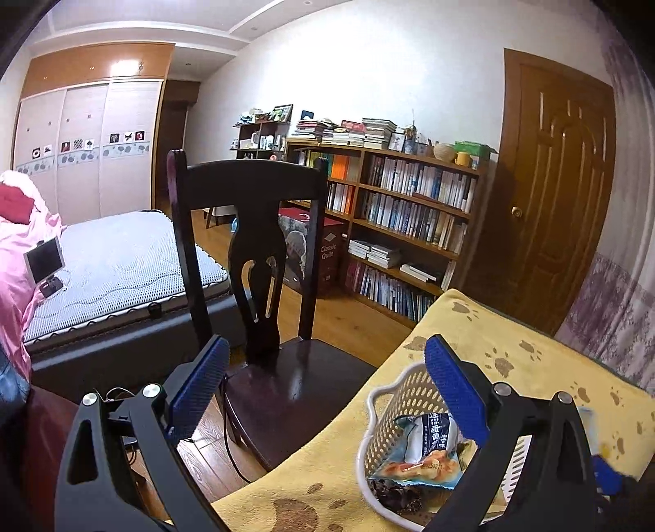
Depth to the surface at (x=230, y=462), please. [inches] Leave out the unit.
26.4
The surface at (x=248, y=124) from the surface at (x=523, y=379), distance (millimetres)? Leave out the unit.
3211
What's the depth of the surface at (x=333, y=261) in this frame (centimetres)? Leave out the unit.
187.7
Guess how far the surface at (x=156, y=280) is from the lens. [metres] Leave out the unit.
0.977
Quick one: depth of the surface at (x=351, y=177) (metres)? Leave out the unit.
1.804
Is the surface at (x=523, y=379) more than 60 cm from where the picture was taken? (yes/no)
no
